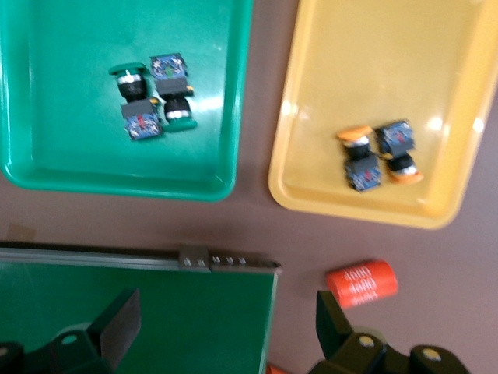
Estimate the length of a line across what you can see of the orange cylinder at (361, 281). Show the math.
Actual span ≈ 5.0 cm
Endpoints: (356, 264), (367, 301)
Span in the image = sqrt((367 - 356)^2 + (301 - 264)^2) = 39 px
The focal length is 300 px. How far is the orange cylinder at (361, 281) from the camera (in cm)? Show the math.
Distance from the camera = focal length * actual span / span in the image = 300 * 5.0 / 39 = 38.5 cm
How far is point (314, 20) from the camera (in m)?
0.357
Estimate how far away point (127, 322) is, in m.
0.134
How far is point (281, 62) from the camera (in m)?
0.361
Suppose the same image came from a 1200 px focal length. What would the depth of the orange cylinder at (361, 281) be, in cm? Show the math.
Distance from the camera = focal length * actual span / span in the image = 1200 * 5.0 / 39 = 153.8 cm
